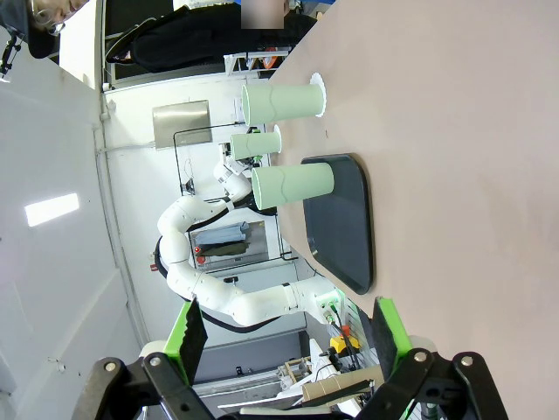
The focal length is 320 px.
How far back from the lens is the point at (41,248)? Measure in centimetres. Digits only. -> 210.0
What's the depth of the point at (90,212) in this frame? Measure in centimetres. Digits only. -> 324.8
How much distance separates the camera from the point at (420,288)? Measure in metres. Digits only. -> 0.410
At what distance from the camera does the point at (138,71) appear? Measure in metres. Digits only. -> 3.791
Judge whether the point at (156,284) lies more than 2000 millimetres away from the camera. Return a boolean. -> True
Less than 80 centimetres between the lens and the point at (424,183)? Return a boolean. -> True
